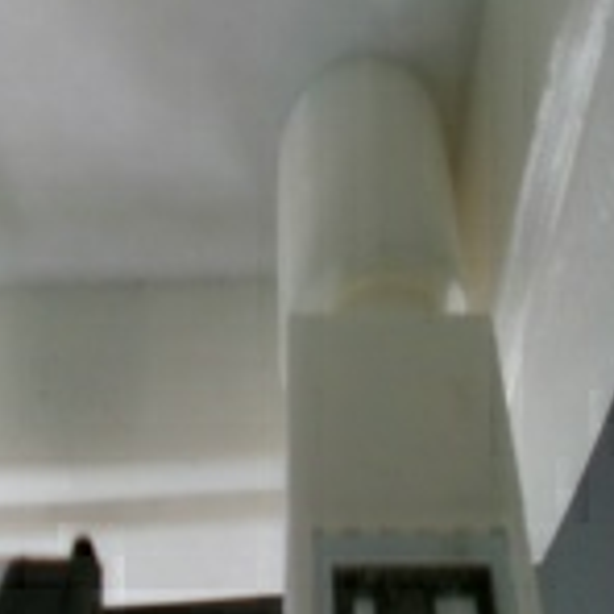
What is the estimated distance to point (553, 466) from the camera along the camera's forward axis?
0.133 metres

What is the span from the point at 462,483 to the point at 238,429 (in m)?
0.056

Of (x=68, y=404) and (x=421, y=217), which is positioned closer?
(x=421, y=217)

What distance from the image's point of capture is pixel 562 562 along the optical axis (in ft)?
0.710

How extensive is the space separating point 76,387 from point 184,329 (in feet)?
0.072

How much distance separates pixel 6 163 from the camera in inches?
4.97

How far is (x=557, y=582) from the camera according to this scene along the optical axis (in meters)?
0.223

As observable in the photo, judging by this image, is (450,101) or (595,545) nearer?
(450,101)

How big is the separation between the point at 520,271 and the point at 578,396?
2.7 cm

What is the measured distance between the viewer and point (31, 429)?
0.131 metres

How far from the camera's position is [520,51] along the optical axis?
96 mm

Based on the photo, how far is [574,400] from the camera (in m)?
0.122

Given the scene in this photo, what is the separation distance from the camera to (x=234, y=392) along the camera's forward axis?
13.4cm

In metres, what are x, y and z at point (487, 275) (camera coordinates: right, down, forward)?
(0.031, -0.003, 0.112)

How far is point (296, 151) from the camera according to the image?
119 millimetres

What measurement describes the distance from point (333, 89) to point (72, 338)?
2.48 inches

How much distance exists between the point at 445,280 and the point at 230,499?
55mm

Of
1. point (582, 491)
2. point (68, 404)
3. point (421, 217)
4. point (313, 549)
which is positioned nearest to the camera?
point (313, 549)

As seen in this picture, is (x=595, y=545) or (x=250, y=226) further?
(x=595, y=545)

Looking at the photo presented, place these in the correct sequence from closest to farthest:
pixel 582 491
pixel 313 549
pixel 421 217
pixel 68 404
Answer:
pixel 313 549 → pixel 421 217 → pixel 68 404 → pixel 582 491

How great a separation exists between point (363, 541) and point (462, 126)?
0.058 m

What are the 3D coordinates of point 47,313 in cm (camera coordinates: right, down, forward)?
(-5.4, 0.1, 14.0)

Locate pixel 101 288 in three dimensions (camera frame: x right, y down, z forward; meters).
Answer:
(-0.044, -0.002, 0.142)
